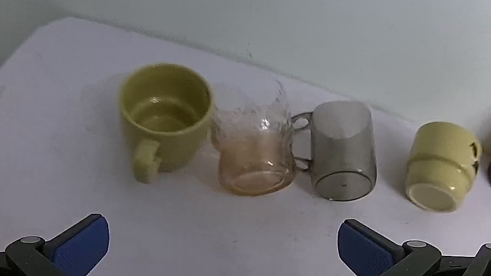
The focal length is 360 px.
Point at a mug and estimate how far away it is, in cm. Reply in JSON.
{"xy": [165, 101], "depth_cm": 36.6}
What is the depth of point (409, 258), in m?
0.08
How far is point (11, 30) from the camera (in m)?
0.54
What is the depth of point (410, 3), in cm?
34.7
